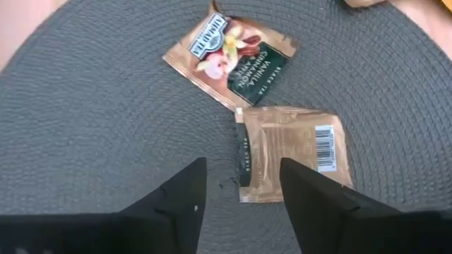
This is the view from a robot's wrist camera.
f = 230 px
Tell me the along-axis distance from the gripper's tips to the tea packet @ <231, 55>.
0.079 m

Is the robot's tool lined up with the barcode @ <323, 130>, allowing 0.04 m of error?
No

Measure the sideways offset of the tea packet @ <231, 55> from the jaws.
0.006 m left

What is the forward (approach-axis) distance from the jaw tips to the barcode?
0.045 m

up or down in the picture so the gripper points at the tea packet @ <231, 55>
Up

